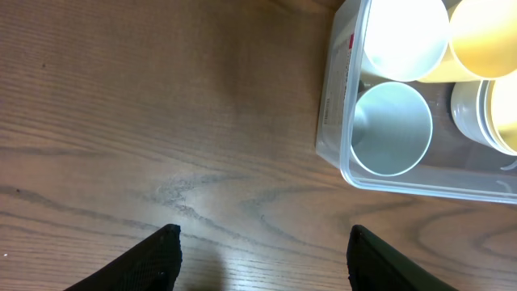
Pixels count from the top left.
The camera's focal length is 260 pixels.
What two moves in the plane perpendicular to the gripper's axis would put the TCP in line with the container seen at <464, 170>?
25.7 centimeters right, 10.0 centimeters down
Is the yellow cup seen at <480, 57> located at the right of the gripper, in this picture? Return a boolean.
True
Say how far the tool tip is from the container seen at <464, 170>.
34.7 centimeters
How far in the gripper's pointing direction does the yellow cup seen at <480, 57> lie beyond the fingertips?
17.8 centimeters
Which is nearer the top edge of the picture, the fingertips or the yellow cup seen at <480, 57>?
The yellow cup seen at <480, 57>
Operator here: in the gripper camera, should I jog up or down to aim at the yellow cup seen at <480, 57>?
Up
